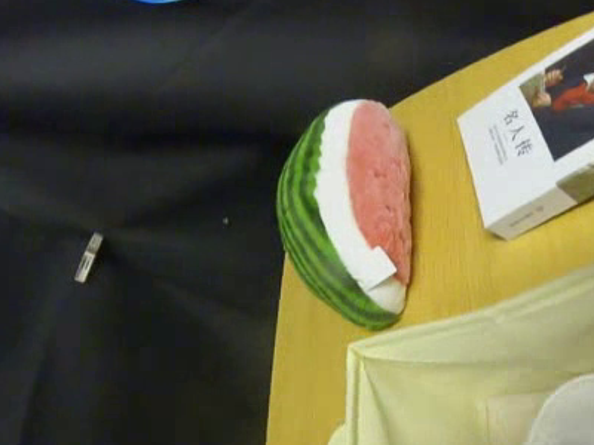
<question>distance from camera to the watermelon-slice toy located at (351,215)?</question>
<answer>47.0 cm.</answer>
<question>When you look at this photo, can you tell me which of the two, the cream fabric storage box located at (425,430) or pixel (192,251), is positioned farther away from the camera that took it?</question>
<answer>Pixel (192,251).</answer>
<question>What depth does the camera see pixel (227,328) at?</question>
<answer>105.4 cm.</answer>
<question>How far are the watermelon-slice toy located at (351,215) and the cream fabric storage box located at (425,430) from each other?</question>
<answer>25.4 cm.</answer>
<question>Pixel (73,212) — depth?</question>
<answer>98.3 cm.</answer>
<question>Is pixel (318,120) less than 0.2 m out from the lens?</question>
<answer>No.</answer>
